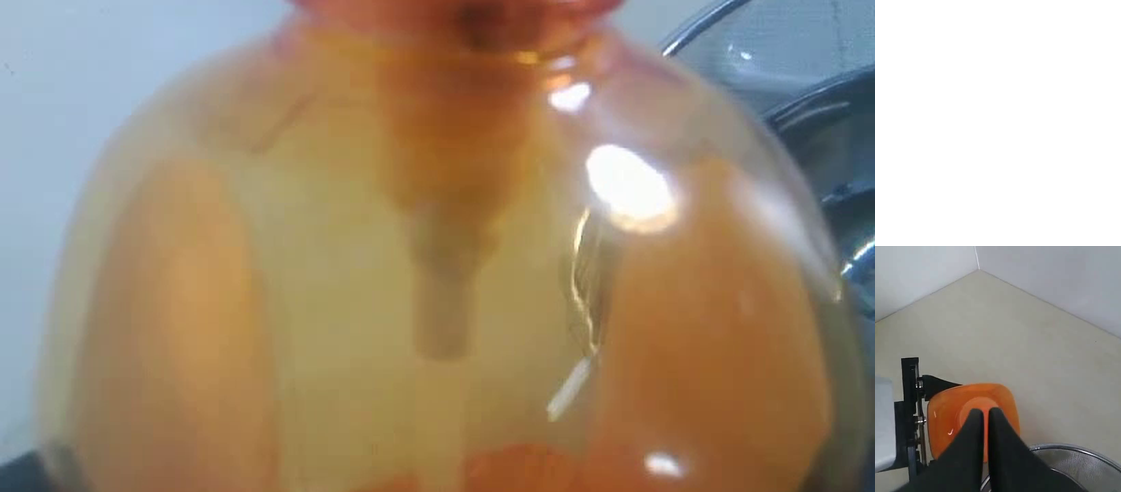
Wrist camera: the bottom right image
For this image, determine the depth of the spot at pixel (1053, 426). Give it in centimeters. roughly 44.7cm
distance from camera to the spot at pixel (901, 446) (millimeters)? roughly 276mm
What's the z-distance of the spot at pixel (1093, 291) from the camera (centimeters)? roughly 53.4cm
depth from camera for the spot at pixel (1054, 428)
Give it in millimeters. roughly 445mm
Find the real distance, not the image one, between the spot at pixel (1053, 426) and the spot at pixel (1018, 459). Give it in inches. roughly 15.3in
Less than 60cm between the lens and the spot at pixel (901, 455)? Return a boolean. true
